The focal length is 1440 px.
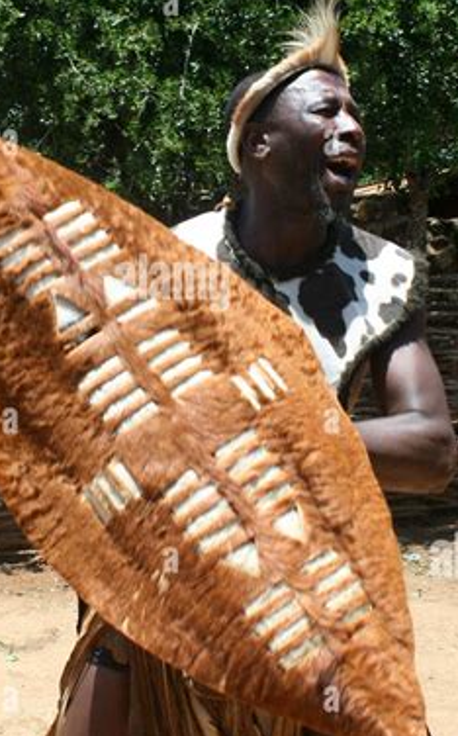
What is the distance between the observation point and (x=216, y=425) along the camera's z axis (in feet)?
7.53

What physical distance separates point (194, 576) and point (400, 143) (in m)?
6.62

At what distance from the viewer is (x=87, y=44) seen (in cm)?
793

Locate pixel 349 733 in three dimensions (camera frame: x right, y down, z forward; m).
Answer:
(0.18, 0.55, 2.18)

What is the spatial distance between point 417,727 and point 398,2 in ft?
20.9

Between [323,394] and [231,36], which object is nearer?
[323,394]

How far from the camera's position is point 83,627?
2596mm

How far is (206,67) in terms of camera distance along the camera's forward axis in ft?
26.1

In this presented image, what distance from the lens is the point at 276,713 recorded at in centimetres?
222

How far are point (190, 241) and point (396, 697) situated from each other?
947 mm

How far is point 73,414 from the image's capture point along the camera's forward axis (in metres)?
2.33

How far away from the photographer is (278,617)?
7.19ft

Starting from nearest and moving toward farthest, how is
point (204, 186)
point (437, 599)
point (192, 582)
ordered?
point (192, 582)
point (437, 599)
point (204, 186)

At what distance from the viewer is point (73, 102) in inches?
310

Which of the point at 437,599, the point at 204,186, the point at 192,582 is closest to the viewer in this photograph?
the point at 192,582

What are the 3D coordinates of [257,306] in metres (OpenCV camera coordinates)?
(0.05, -0.10, 2.41)

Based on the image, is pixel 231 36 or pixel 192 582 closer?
pixel 192 582

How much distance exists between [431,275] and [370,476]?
311 inches

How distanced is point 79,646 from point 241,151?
0.95 meters

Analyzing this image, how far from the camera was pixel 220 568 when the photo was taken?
2207 mm

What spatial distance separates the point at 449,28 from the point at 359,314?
6.18m

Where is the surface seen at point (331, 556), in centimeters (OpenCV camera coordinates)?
(16, 29, 224)
